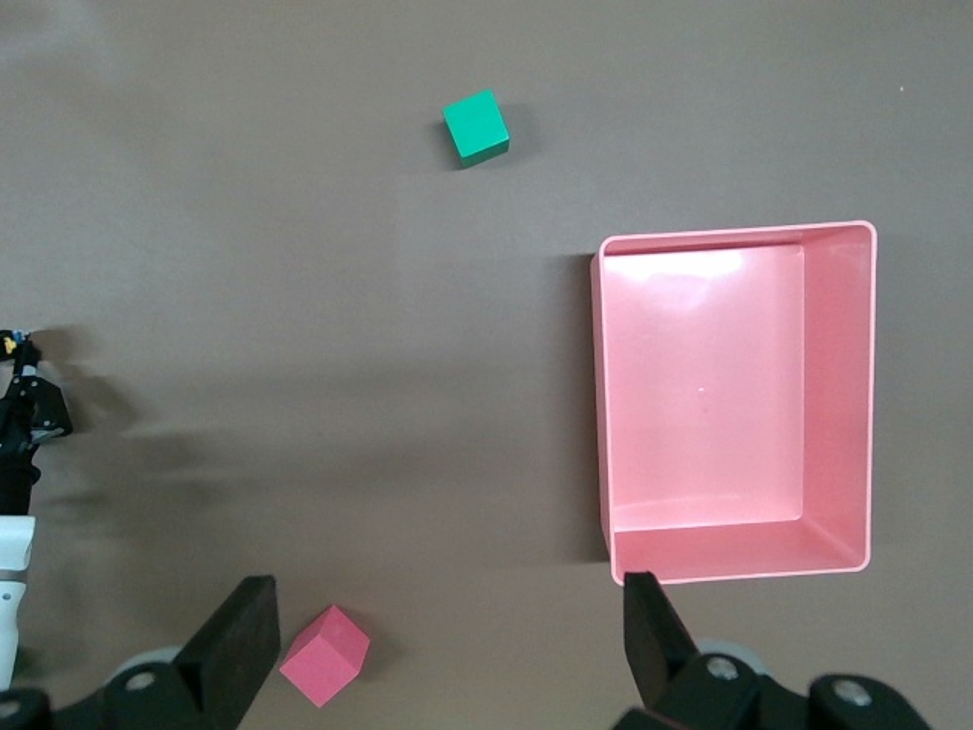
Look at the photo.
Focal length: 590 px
Locate an empty pink bin and estimate the distance from the camera (cm). Answer in JSON.
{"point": [601, 396], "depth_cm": 58.5}

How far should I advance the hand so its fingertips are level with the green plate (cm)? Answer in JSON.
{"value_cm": null}

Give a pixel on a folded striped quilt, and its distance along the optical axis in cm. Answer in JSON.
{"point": null, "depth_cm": null}

